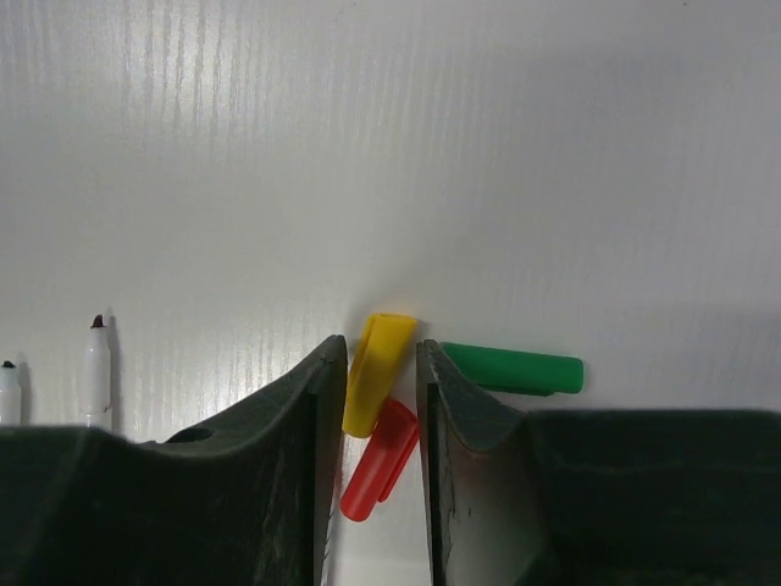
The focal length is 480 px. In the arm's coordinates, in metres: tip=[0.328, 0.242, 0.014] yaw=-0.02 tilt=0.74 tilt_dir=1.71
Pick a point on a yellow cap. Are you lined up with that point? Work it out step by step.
Yellow cap: pixel (386, 336)
Going straight down, the gripper lands at: (389, 343)
Offset right in the image ≈ -0.001 m
Offset up in the image ≈ 0.003 m
Image right, in the arm's axes = (cos(yaw), sin(yaw)) = (cos(-0.02), sin(-0.02)) = (1.000, -0.020)
Image up, in the arm's axes = (-sin(yaw), cos(yaw)) = (0.020, 1.000)
Move = offset right * image right + offset up * image up = -0.001 * (1.000, -0.020) + 0.003 * (0.020, 1.000) = (-0.001, 0.003) m
New position = tip + move = (0.328, 0.242) + (-0.001, 0.003) = (0.327, 0.245) m
Distance to move = sqrt((-0.001)^2 + 0.003^2) = 0.003 m
Lined up (within 0.02 m)? 0.003 < 0.02, so yes
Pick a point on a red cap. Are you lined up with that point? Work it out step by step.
Red cap: pixel (397, 432)
Going straight down, the gripper lands at: (389, 343)
Offset right in the image ≈ 0.003 m
Offset up in the image ≈ -0.029 m
Image right, in the arm's axes = (cos(yaw), sin(yaw)) = (cos(-0.02), sin(-0.02)) = (1.000, -0.020)
Image up, in the arm's axes = (-sin(yaw), cos(yaw)) = (0.020, 1.000)
Move = offset right * image right + offset up * image up = 0.003 * (1.000, -0.020) + (-0.029) * (0.020, 1.000) = (0.002, -0.029) m
New position = tip + move = (0.328, 0.242) + (0.002, -0.029) = (0.330, 0.213) m
Distance to move = sqrt(0.002^2 + (-0.029)^2) = 0.029 m
Lined up (within 0.02 m)? 0.029 >= 0.02, so no
